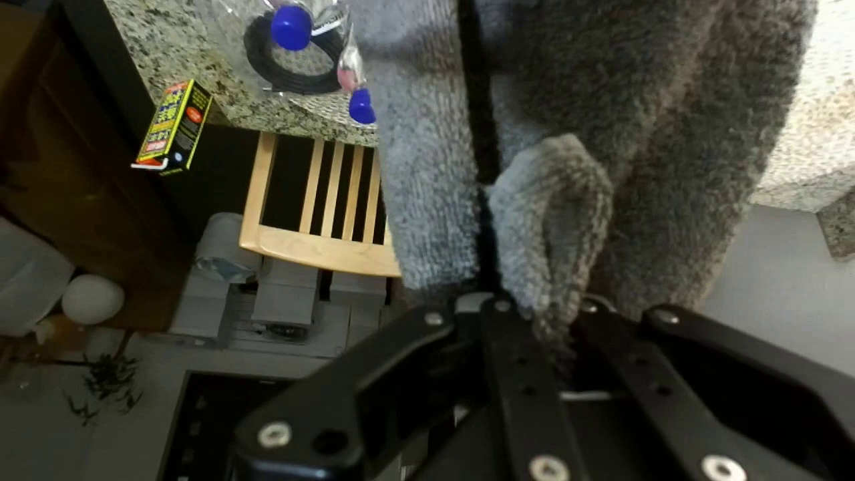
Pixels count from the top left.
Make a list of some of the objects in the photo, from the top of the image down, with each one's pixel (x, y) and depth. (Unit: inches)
black coiled cable: [258, 43], 23.6 in
clear plastic bottle: [352, 78], 18.3 in
yellow black box: [169, 144], 25.1 in
brown wooden cabinet: [67, 177], 75.8 in
wooden chair: [339, 224], 40.3 in
white plastic bag: [34, 275], 98.9 in
white round object: [89, 299], 108.8 in
green plant: [109, 379], 120.2 in

